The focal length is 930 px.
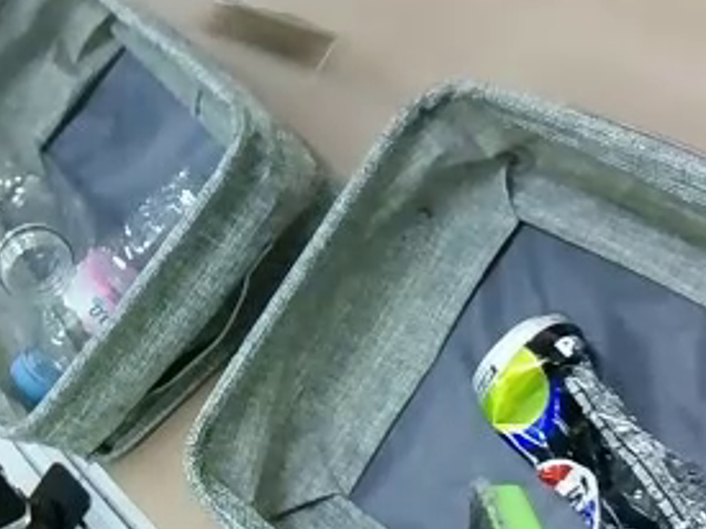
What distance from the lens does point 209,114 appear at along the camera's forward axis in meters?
0.585

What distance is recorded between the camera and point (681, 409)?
0.390 m

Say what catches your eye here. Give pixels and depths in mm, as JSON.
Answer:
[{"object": "dark can", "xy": [612, 466], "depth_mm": 345}]

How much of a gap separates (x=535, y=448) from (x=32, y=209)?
391 mm

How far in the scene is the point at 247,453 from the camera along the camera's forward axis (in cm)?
42.4

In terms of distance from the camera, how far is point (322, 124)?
1.801 feet

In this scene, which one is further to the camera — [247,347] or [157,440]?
[157,440]

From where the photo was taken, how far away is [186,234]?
439mm

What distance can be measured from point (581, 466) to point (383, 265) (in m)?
0.149

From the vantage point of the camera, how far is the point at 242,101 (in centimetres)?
45.2

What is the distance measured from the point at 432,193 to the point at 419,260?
0.113 ft

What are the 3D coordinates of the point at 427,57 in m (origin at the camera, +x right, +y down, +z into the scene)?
(0.045, -0.119, 0.533)

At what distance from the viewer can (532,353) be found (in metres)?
0.372

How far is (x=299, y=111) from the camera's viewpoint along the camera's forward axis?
562 millimetres

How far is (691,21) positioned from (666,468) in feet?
0.807

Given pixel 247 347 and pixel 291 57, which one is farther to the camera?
pixel 291 57

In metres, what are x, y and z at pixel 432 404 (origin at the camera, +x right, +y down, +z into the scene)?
(0.039, 0.067, 0.444)

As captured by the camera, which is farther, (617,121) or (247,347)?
(617,121)
